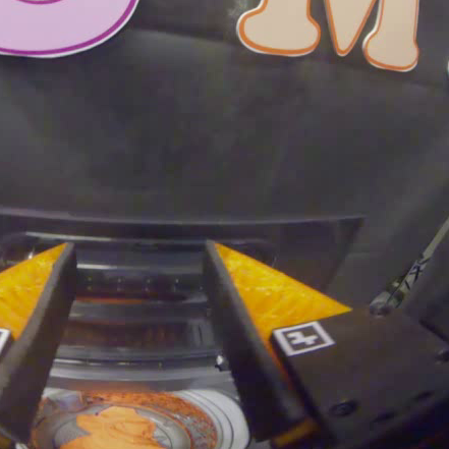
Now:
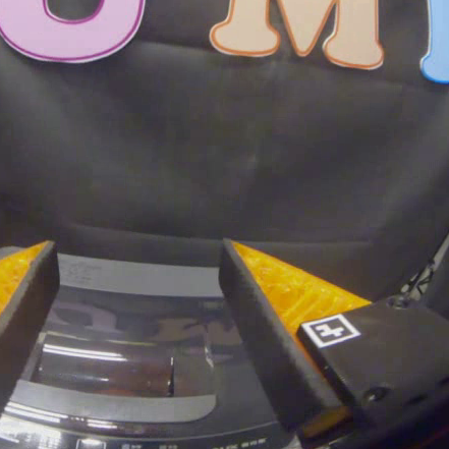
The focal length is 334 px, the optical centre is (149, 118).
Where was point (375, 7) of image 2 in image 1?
[416, 0]
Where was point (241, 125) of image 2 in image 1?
[262, 139]
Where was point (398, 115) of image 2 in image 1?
[422, 122]
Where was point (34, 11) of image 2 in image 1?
out of view
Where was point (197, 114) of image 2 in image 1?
[208, 126]
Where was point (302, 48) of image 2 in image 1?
[343, 46]
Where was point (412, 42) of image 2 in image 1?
[441, 42]
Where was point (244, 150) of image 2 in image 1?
[262, 167]
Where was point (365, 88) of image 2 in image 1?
[395, 92]
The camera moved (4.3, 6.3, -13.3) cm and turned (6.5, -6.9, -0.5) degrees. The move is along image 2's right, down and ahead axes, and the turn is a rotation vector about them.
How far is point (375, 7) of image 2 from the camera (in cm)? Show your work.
Match in image 1: (416, 0)
Lens distortion: too large to triangulate
Estimated depth: about 44.2 cm
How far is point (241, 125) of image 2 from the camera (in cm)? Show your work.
Match in image 1: (262, 139)
Lens distortion: small
Corrected for the turn = (262, 139) rotated by (-6.5, 6.9, 0.5) degrees = (311, 181)
Parallax in x = 311 - 241 = 70 px
Pixels from centre = 311 - 149 = 162 px
Depth = (focal length * move right - pixels from centre * move ahead) / parallax = (334 * 4.3 - 162 * (-13.3)) / 70 = (1436.2 - (-2154.6)) / 70 = 3590.8 / 70 = 51.3 cm
